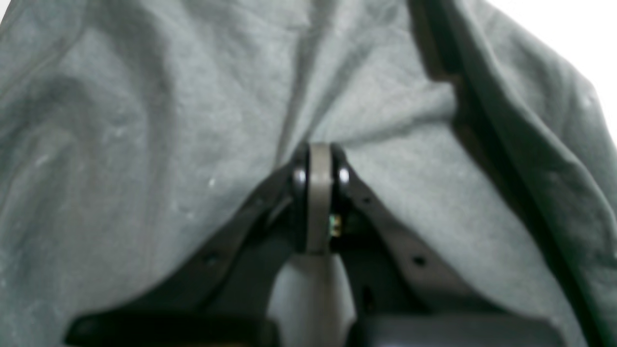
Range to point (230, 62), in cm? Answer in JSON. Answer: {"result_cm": 15.0}
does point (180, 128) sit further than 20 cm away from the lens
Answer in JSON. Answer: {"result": false}
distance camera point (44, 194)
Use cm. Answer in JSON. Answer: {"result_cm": 12.6}
